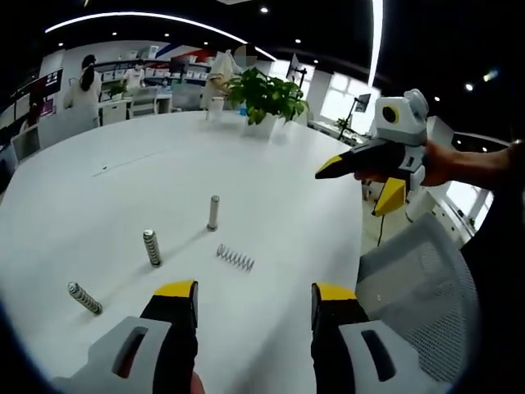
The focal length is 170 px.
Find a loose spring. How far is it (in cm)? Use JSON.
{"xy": [235, 258], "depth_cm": 22.7}
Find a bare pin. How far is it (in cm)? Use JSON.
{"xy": [213, 211], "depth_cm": 23.9}
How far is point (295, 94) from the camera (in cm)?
63.2
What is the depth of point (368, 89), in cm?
358.4
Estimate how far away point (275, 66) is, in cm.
466.6
